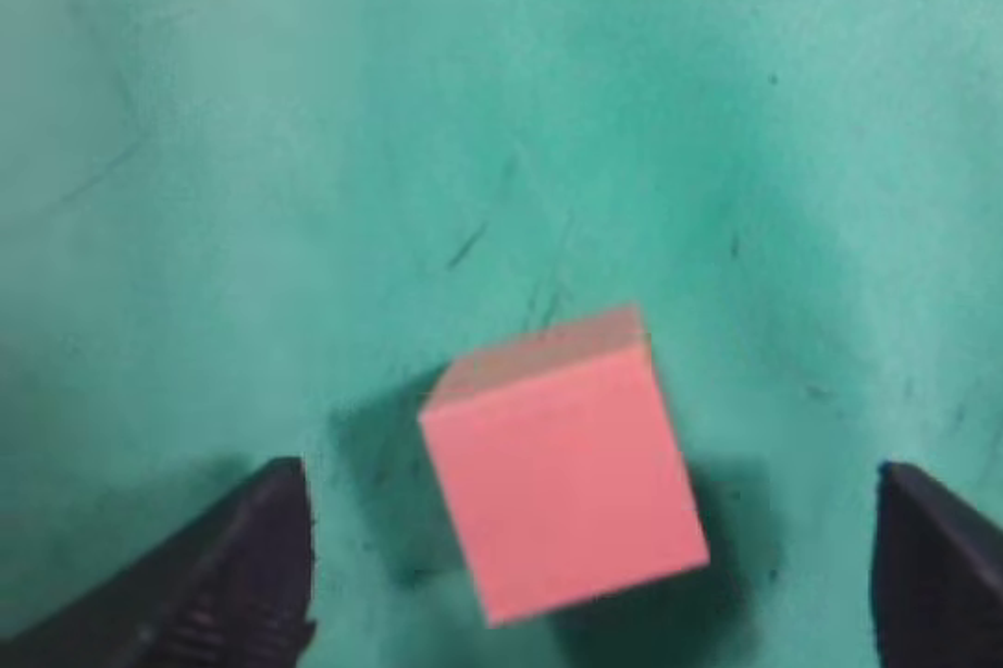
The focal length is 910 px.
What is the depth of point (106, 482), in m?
0.147
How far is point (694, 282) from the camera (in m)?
0.141
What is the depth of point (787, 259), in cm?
14.0
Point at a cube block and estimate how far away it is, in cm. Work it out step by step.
Position in the image: (567, 469)
Edge pixels: (443, 501), (673, 433)
Span in the image = sqrt((673 - 443)^2 + (501 - 433)^2) = 240 px
True span: about 3.0 cm
Depth = focal length * true span / span in the image = 910 * 3.0 / 240 = 11.4 cm
